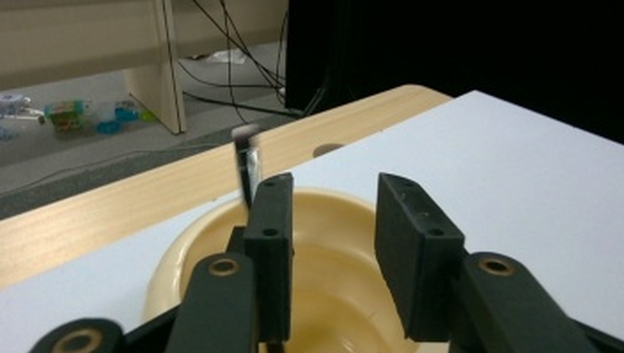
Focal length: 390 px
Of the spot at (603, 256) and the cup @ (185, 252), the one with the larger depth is the spot at (603, 256).
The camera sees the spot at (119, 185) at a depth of 34.4 cm.
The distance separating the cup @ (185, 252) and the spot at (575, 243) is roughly 29.4 cm.
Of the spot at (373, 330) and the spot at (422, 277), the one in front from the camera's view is the spot at (422, 277).
